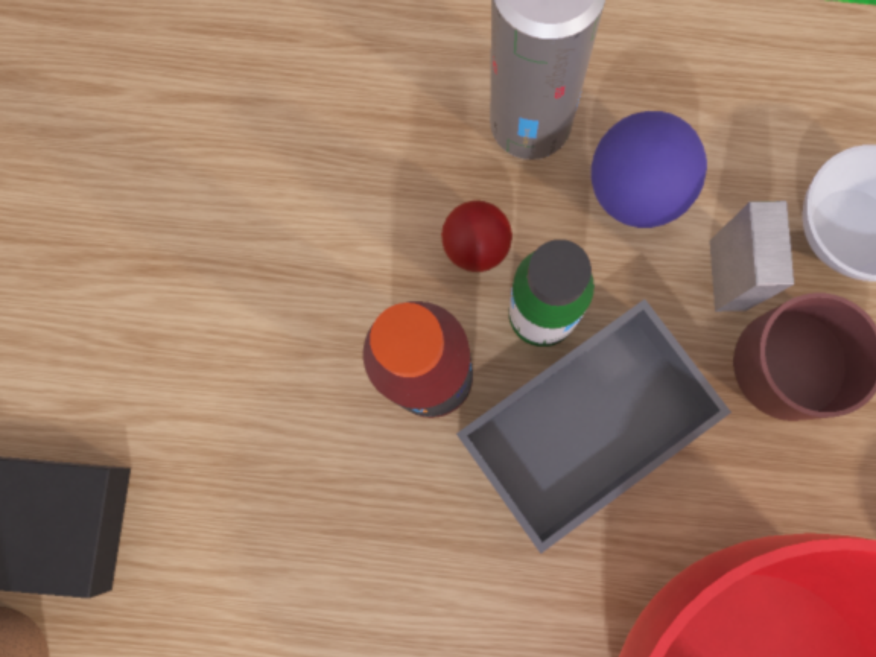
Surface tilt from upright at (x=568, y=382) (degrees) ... 90
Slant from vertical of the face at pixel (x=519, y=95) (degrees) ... 0
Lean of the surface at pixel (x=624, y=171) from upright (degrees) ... 47
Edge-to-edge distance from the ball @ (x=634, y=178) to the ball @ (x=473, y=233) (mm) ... 53
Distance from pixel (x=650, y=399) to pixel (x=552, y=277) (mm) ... 127
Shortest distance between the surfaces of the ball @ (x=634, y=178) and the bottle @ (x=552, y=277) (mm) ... 45
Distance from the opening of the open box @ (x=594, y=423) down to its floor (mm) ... 26
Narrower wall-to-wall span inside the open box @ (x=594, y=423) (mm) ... 72
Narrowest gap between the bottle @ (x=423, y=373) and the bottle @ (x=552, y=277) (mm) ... 33
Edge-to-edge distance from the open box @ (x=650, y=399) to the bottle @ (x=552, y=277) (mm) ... 10
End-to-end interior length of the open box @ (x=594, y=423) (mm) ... 126
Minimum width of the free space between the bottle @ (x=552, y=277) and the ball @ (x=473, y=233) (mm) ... 16
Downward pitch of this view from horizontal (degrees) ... 78
